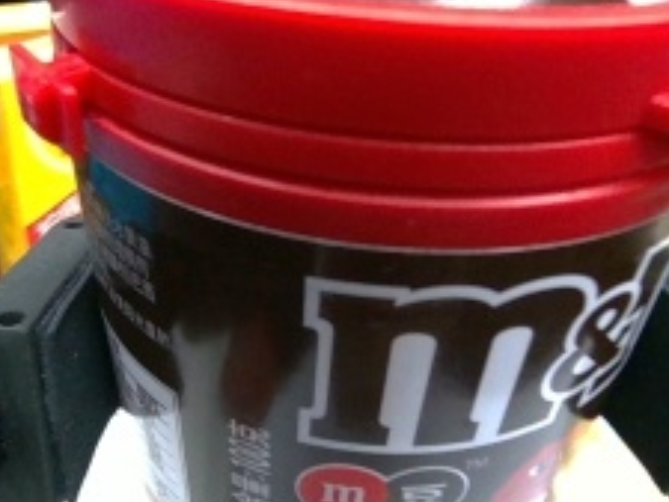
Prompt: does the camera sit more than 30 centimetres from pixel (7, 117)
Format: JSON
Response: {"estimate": false}

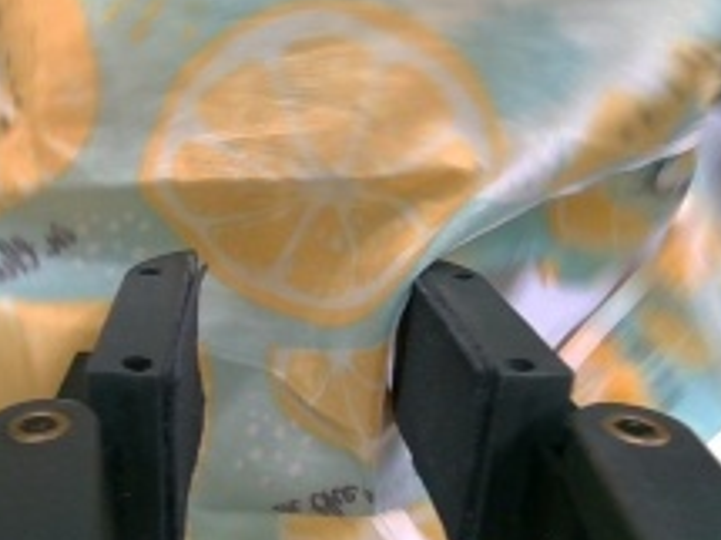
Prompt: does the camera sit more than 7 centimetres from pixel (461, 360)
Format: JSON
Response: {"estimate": true}

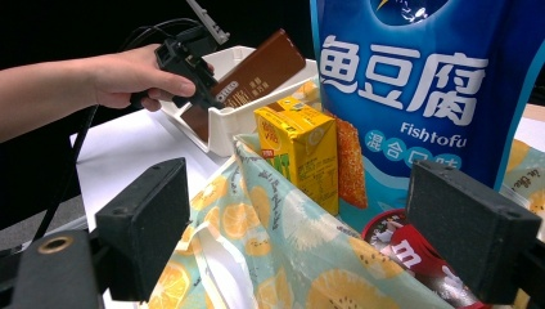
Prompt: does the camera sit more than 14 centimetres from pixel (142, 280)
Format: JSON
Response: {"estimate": false}

